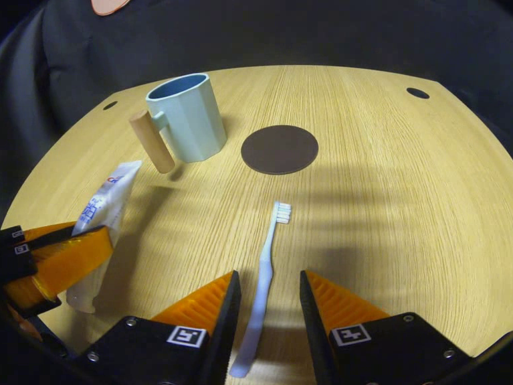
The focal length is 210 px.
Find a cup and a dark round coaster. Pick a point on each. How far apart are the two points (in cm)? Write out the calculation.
Cup: at (182, 117), depth ≈ 20.3 cm
Dark round coaster: at (280, 147), depth ≈ 25.0 cm
Offset across the image ≈ 11.1 cm
Depth offset = 25.0 - 20.3 = 4.7 cm
Total distance = √(offset across the image² + depth offset²) = √(11.1² + 4.7²) = 12.1 cm
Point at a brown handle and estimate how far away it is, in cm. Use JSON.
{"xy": [146, 132], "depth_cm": 17.4}
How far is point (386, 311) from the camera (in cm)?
11.6
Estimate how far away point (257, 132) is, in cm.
27.5
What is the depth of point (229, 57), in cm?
46.9
